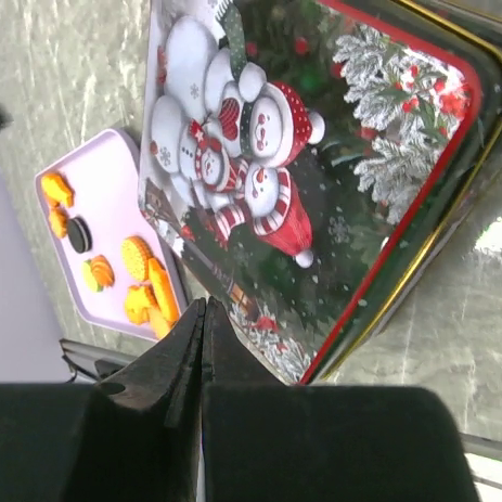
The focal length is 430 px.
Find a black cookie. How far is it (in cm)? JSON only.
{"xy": [77, 230], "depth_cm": 52.9}
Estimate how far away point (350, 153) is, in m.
0.15
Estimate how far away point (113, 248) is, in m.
0.49
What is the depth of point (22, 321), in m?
0.79
